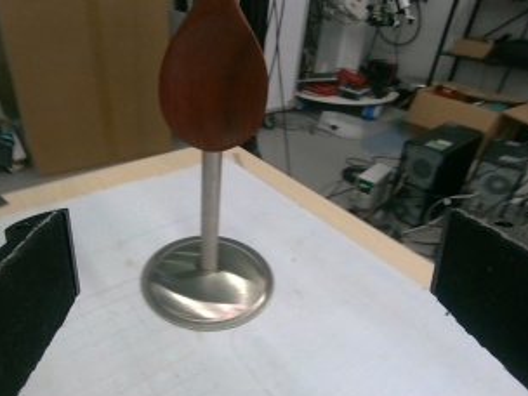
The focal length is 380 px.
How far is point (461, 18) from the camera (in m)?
2.714
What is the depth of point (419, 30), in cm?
292.6
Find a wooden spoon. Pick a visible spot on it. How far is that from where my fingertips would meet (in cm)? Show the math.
Where the fingertips would meet: at (243, 229), depth ≈ 11.2 cm
Wooden spoon: at (214, 72), depth ≈ 24.5 cm
Forward = object depth − fingertip depth = 24.5 − 11.2 = 13.3 cm
Right of the fingertips ≈ -0.8 cm
Down from the fingertips ≈ -9.5 cm
Total distance = √(forward² + right² + down²) = √(13.3² + (-0.8)² + (-9.5)²) = 16.4 cm
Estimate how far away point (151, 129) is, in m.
2.080
